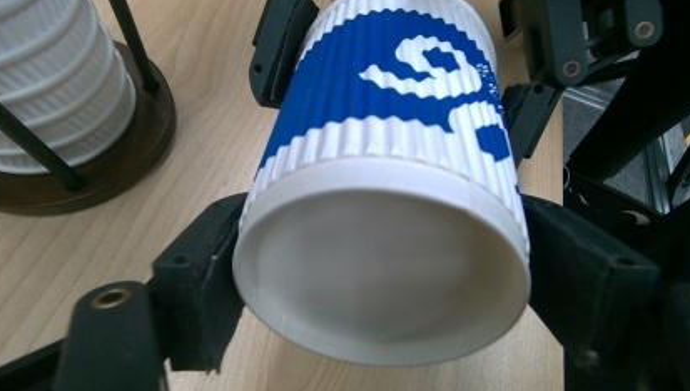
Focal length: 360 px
Question: In terms of distance from the camera, does the surface at 65,216 exceed the surface at 318,146? (yes/no)
Answer: yes

Question: How far is the surface at 403,101 from where the picture was taken? Round it.
Answer: 0.07 meters

Question: Is the surface at 527,345 or the surface at 411,309 the nearer one?
Answer: the surface at 411,309

Question: Work out how far the surface at 136,256 is from the camera's viewpoint. Round it.
Answer: 0.16 meters

Question: What's the range from the camera to the surface at 278,87? Round it.
Answer: 0.12 meters

